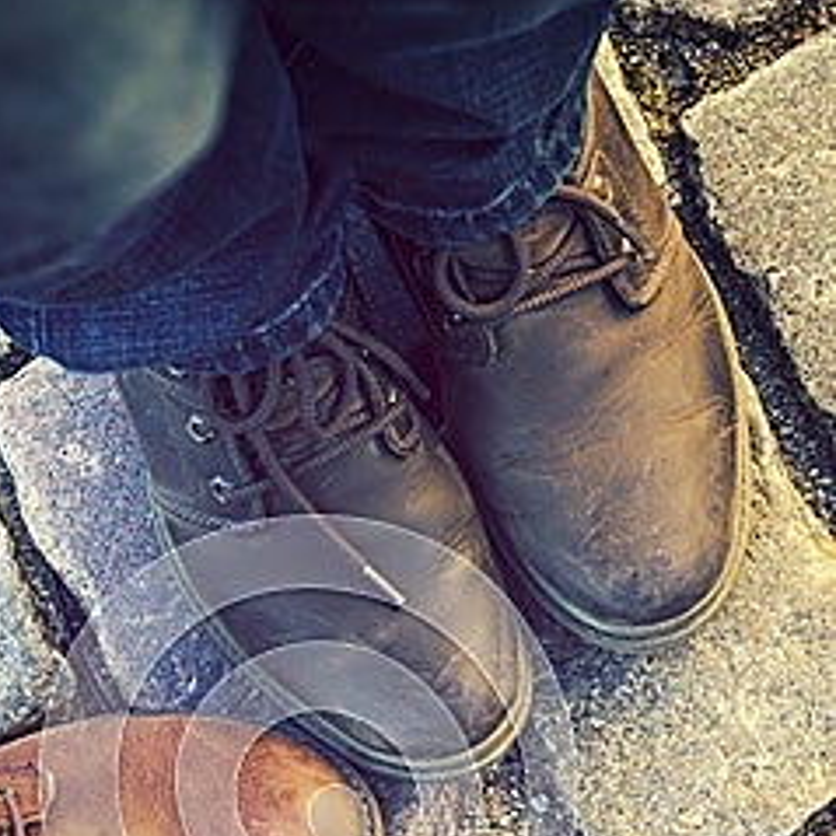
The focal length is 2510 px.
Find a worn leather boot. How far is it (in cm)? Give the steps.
Position in the image: (592, 404)
Edge pixels: (592, 82), (641, 641)
Size in pixels = √((641 - 592)² + (641 - 82)²) = 561 px
Real size ≈ 22.6 cm
Distance = focal length × real size / size in pixels = 2510 × 22.6 / 561 = 101.1 cm
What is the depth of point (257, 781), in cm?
104.7
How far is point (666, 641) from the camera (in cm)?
104.0
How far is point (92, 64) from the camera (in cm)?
69.9
